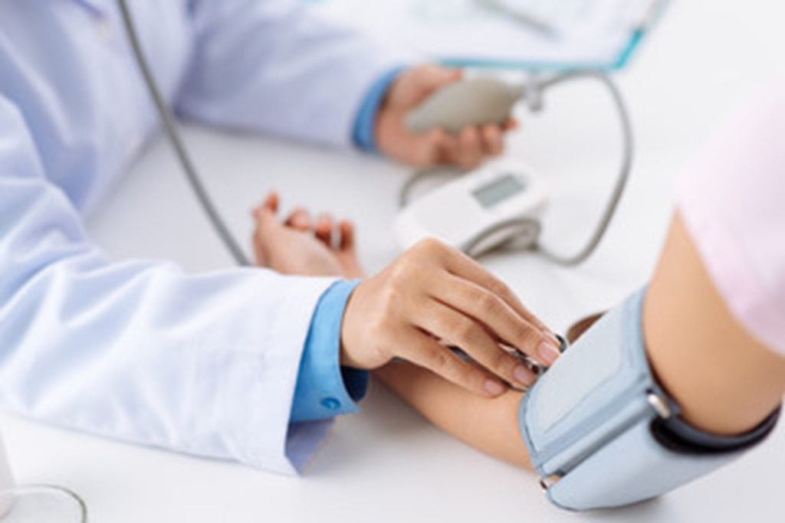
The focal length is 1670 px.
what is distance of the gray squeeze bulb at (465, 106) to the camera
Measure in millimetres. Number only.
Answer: 1388
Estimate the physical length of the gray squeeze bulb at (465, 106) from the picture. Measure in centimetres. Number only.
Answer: 10.1
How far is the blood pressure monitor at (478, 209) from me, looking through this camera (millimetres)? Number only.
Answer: 1270
